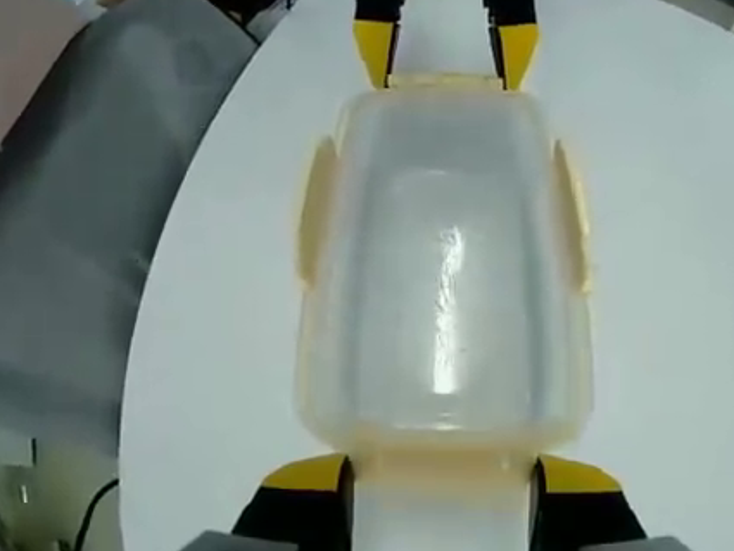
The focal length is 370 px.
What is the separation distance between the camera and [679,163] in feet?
0.685

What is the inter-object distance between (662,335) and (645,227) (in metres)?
0.079

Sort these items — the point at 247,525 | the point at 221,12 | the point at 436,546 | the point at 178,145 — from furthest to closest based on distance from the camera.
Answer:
1. the point at 178,145
2. the point at 221,12
3. the point at 436,546
4. the point at 247,525

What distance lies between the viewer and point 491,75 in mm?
271

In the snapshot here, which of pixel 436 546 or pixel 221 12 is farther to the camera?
pixel 221 12

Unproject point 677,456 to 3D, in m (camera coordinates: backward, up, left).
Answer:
(-0.136, -0.110, -0.178)

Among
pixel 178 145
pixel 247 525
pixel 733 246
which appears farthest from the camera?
pixel 178 145

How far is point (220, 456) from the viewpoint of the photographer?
0.191m

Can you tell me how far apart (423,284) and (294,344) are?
0.083 metres

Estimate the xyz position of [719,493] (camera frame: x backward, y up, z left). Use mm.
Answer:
(-116, -143, -215)

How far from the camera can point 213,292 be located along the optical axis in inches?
9.19

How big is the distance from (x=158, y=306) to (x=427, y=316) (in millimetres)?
195

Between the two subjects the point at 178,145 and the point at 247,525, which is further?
the point at 178,145

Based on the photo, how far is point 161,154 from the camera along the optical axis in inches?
15.11

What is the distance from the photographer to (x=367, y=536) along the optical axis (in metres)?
0.161

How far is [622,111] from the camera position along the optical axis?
237 millimetres

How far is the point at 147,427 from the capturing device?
0.206m

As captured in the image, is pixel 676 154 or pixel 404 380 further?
pixel 676 154

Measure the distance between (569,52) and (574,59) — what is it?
13 mm

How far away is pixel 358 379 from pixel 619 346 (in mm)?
151

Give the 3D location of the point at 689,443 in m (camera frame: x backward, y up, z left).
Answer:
(-0.137, -0.104, -0.189)

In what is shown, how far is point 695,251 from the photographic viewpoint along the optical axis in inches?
7.11

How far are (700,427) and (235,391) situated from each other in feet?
0.953
